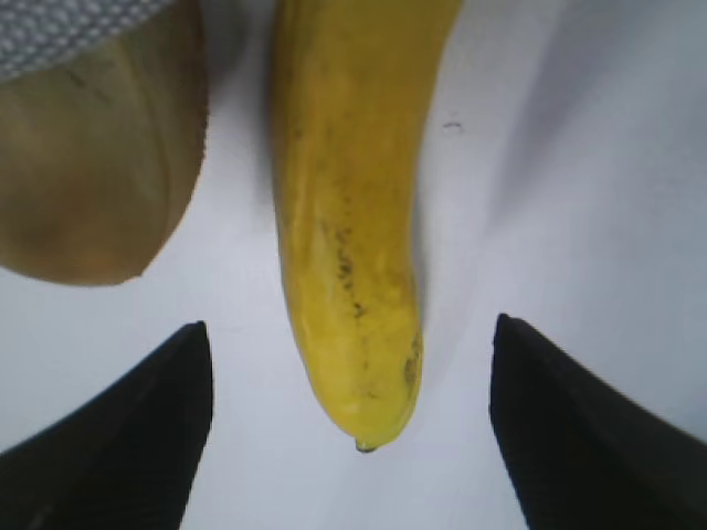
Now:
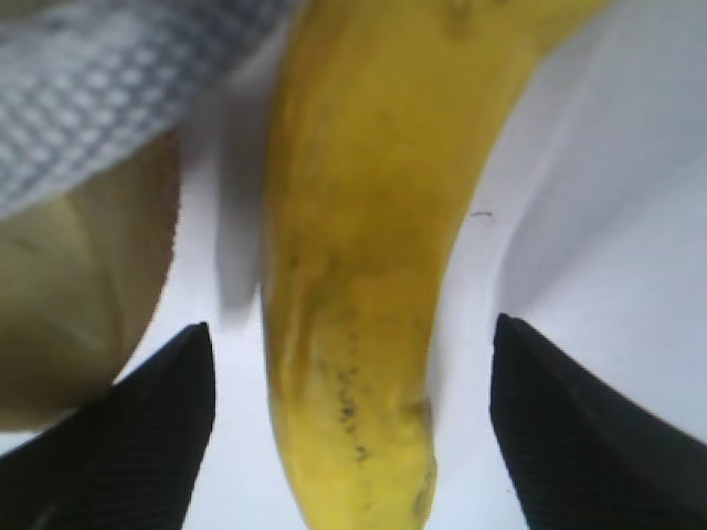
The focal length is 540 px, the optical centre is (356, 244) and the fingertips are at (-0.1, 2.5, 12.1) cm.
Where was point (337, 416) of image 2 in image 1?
[337, 273]
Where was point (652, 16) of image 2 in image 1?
out of view
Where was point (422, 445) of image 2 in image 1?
[408, 308]
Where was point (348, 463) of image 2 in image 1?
[348, 319]
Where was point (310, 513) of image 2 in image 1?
[318, 376]
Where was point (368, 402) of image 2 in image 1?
[361, 261]
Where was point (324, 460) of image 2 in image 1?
[328, 317]
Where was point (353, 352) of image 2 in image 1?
[347, 213]
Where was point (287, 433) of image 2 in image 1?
[298, 293]
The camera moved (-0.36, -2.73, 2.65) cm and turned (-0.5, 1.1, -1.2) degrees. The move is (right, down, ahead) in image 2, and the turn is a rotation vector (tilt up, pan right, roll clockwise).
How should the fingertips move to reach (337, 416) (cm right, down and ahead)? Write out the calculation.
Match in image 1: (337, 273)
Lens distortion: small
Corrected for the turn = (337, 273) rotated by (0.5, -1.1, 1.2) degrees = (326, 268)
Parallax in y = 268 - 416 = -148 px
Pixels from centre = 268 - 244 = 24 px
Depth = (focal length · move down - pixels from centre · move ahead) / parallax = (540 · (-2.73) - 24 · 2.65) / (-148) = (-1474.2 - 63.6) / (-148) = -1537.8 / (-148) = 10.4 cm
Right of the camera = (x - centre x) · depth / focal length = (337 - 356) · 10.4 / 540 = -0.4 cm
Down from the camera = (y - centre y) · depth / focal length = (416 - 244) · 10.4 / 540 = 3.3 cm
Offset = (right, down, depth) - fingertips = (-0.4, 3.3, 10.4) - (-0.1, 2.5, 12.1) = (-0.3, 0.8, -1.7) cm
If I closed now, would that point be between the fingertips? yes
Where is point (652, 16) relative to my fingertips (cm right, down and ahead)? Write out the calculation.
Match in image 1: out of view, so can't triangulate
Estimated depth ≈ 10.2 cm
Right of the camera = (x - centre x) · depth / focal length = (652 - 356) · 10.2 / 540 = 5.6 cm
Down from the camera = (y - centre y) · depth / focal length = (16 - 244) · 10.2 / 540 = -4.3 cm
Offset = (right, down, depth) - fingertips = (5.6, -4.3, 10.2) - (-0.1, 2.5, 12.1) = (5.7, -6.8, -1.9) cm
If I closed now, would that point be between the fingertips? no
